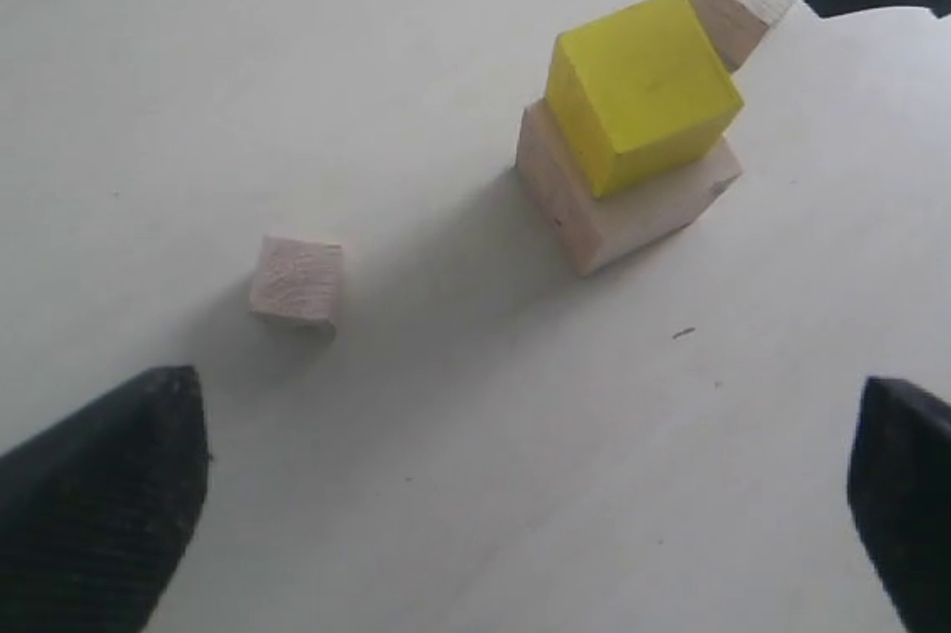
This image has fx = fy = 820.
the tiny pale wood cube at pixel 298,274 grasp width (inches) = 1.6
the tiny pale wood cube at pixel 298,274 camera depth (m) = 0.405
